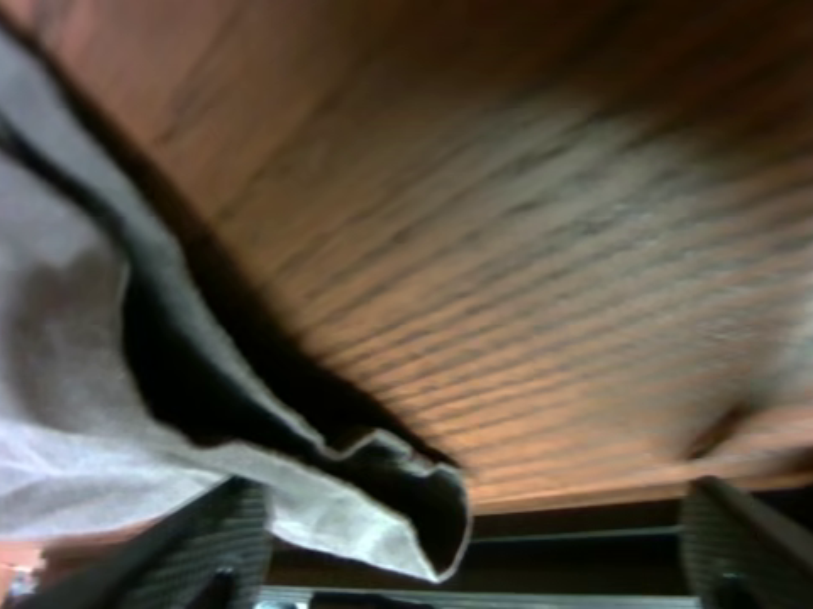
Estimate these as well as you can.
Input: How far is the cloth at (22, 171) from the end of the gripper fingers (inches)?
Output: 3.0
